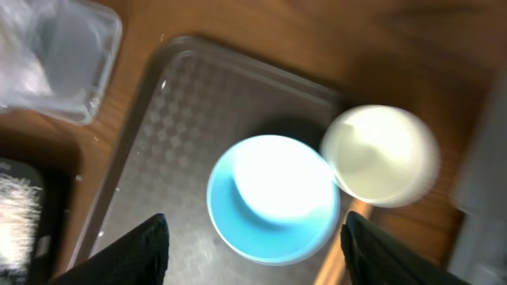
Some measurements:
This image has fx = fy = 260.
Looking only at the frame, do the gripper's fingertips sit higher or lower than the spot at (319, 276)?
higher
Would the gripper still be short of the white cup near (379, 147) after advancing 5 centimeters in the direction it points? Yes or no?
yes
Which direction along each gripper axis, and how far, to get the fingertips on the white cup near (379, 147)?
right 0.105 meters, down 0.021 meters, forward 0.118 meters
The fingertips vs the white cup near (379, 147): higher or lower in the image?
lower
